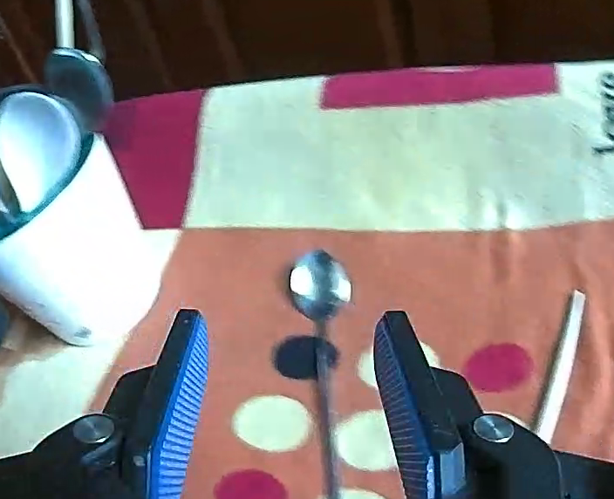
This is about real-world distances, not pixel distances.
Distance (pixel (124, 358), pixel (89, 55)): 186 mm
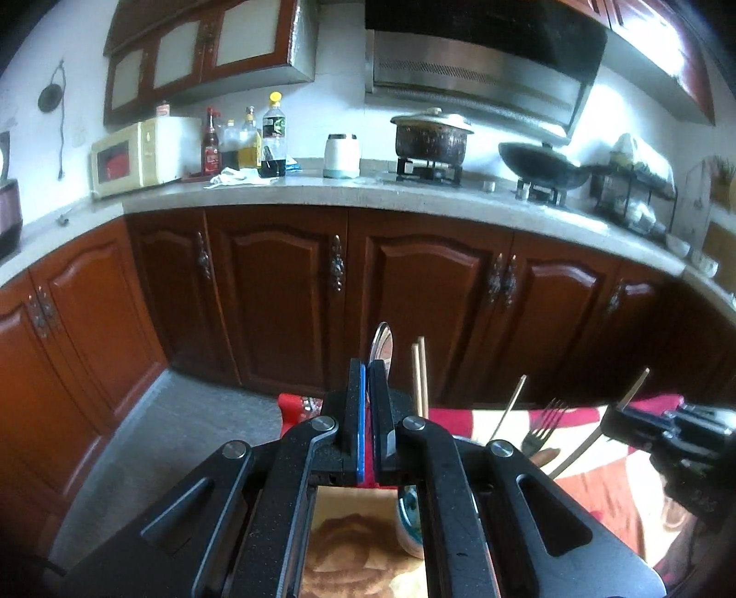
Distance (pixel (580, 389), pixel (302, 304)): 1047 mm
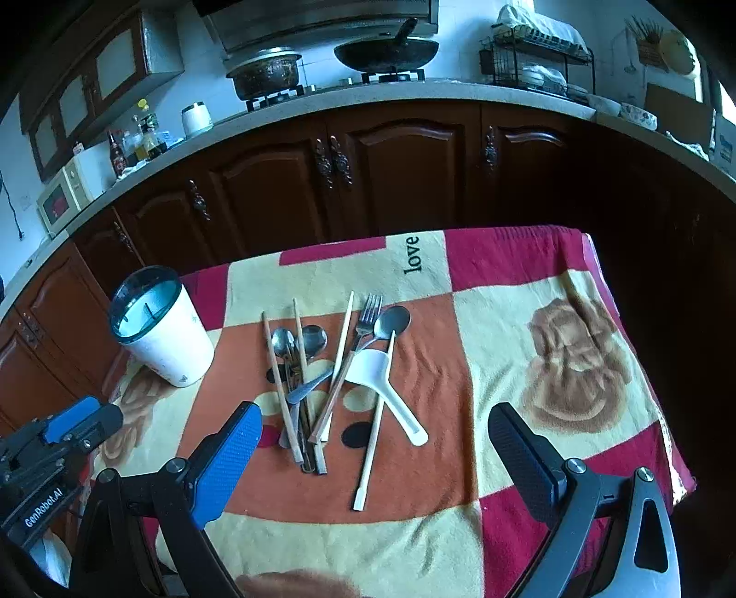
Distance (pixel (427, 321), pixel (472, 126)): 586 mm
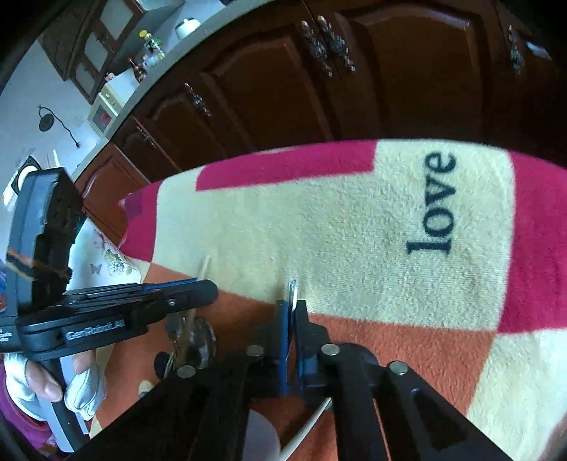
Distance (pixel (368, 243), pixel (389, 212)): 20 mm
